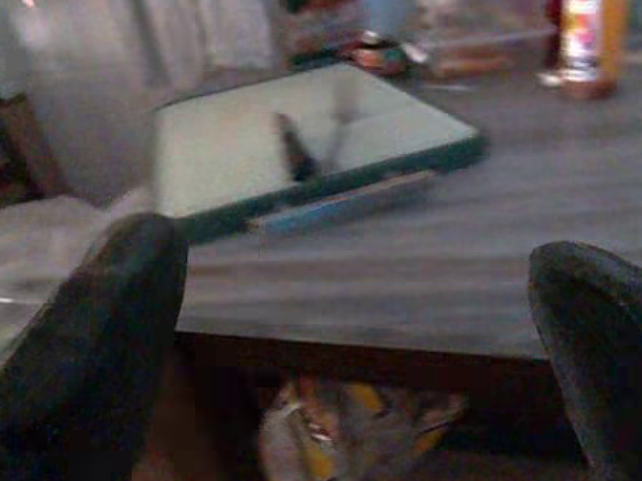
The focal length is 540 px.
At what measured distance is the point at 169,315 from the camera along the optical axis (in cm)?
9.1

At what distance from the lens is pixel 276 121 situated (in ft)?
1.758

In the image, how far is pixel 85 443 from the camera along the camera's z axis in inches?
2.48

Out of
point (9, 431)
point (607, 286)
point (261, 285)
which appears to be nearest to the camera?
point (9, 431)

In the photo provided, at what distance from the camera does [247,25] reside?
2.785 ft

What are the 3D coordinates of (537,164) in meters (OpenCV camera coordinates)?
(0.171, -0.061, 0.419)

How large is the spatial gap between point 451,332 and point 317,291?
87 mm

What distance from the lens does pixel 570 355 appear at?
8.8 cm

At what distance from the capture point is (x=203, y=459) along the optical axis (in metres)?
0.479

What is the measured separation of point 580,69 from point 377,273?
327mm

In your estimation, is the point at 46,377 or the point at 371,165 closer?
the point at 46,377

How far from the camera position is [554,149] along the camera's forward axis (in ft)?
1.425

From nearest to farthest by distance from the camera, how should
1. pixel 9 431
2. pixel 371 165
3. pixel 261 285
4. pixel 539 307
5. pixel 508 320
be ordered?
pixel 9 431
pixel 539 307
pixel 508 320
pixel 261 285
pixel 371 165

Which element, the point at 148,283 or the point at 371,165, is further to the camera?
the point at 371,165

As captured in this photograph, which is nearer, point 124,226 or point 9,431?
point 9,431

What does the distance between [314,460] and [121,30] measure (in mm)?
793

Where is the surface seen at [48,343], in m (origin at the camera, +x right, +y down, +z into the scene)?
(-0.032, 0.012, 0.063)

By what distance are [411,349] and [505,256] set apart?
8.7 centimetres

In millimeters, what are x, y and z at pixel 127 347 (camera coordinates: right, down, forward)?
(-26, 14, 72)

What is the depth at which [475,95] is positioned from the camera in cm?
57.9

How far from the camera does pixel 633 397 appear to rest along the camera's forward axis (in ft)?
0.236

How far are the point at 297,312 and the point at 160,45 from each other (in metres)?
0.755

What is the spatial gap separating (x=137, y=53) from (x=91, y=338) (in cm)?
96.4
